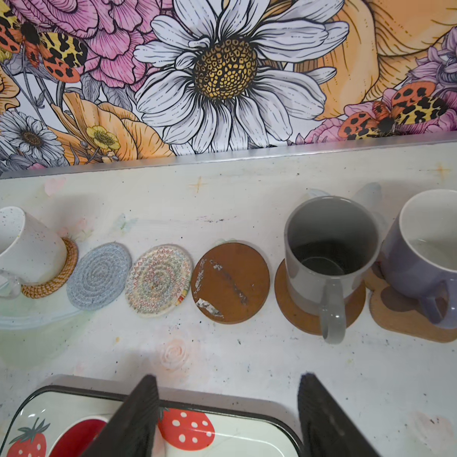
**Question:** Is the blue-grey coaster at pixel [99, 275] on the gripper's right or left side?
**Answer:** left

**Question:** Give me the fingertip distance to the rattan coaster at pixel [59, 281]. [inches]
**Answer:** 16.8 inches

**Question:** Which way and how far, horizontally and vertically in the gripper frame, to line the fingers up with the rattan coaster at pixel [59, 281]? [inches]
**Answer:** 10.7 inches to the left and 6.1 inches down

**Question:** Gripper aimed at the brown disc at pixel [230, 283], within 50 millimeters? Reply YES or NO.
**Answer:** NO

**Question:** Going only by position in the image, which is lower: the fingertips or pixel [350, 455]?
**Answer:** pixel [350, 455]

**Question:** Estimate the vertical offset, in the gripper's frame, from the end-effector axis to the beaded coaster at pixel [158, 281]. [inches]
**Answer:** 5.2 inches down

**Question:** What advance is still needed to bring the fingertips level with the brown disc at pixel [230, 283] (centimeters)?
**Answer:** 22.6 centimeters

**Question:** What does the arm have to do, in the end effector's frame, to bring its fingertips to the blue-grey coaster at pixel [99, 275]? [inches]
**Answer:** 7.9 inches to the left, 5.5 inches down and 11.1 inches forward

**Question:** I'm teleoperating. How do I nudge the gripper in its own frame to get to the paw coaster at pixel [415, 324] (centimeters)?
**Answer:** 21.3 centimeters to the right, 11.9 centimeters down and 15.4 centimeters forward

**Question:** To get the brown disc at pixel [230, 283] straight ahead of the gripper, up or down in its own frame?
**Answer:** down

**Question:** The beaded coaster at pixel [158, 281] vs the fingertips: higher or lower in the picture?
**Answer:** higher

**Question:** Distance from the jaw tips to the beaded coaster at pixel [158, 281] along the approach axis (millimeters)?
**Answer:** 254 millimeters

